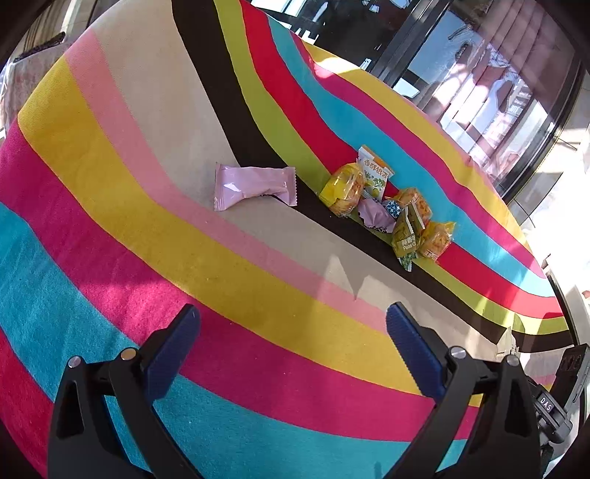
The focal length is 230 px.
At what distance from the camera does pixel [259, 413] appear? Use a full sentence.
=> The depth of pixel [259, 413] is 0.092 m.
Looking at this photo, what's the depth of pixel [113, 319]? Use a full sentence.
=> The distance between the camera and pixel [113, 319] comes out to 0.086 m.
Give me the range from the camera to pixel [430, 232]. Use a full sentence.
=> The estimated depth of pixel [430, 232] from the camera is 0.275 m.
